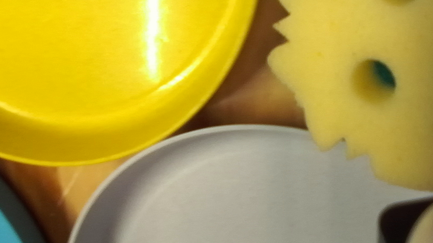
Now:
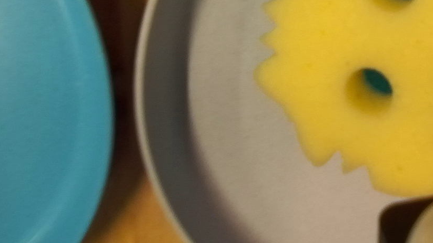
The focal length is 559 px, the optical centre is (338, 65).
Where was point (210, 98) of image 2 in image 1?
out of view
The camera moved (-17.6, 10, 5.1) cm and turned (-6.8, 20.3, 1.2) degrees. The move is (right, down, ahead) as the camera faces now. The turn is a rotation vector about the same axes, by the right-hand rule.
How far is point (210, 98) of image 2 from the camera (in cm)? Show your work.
In image 1: out of view, so can't triangulate
Depth by eye ≈ 22.7 cm
